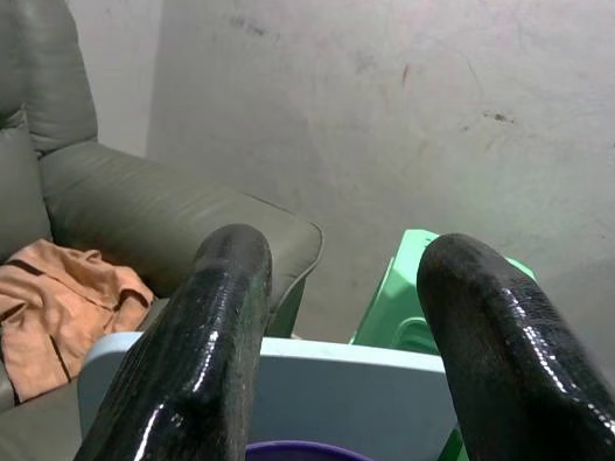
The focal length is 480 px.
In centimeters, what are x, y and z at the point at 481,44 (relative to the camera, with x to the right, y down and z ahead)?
(35.8, -38.2, 95.3)

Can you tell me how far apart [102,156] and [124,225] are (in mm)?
194

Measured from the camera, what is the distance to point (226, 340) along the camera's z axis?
0.064 m

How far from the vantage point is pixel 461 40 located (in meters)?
0.971

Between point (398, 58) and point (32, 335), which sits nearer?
point (32, 335)

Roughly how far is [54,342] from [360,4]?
36.14 inches

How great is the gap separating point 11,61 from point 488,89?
0.928m

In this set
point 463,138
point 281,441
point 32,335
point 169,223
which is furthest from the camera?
point 463,138

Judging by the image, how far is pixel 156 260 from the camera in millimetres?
832

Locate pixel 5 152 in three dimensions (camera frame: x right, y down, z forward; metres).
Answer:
(-0.555, -0.144, 0.865)

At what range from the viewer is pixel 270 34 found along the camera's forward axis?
1203 millimetres

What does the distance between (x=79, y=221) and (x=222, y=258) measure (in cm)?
91.0

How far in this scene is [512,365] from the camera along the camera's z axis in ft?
0.210

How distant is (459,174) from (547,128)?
19.6 centimetres

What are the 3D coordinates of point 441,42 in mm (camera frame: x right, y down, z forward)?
(287, -401, 991)

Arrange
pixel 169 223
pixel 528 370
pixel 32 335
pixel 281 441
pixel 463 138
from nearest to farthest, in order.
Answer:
pixel 528 370 → pixel 281 441 → pixel 32 335 → pixel 169 223 → pixel 463 138

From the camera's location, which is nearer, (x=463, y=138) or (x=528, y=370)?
(x=528, y=370)

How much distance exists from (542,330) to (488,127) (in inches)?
39.54

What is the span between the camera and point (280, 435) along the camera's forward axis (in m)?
0.477

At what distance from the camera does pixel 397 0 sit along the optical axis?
1020 mm

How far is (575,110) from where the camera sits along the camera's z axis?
35.18 inches

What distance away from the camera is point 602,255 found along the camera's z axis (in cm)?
92.0

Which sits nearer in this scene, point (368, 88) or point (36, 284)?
point (36, 284)
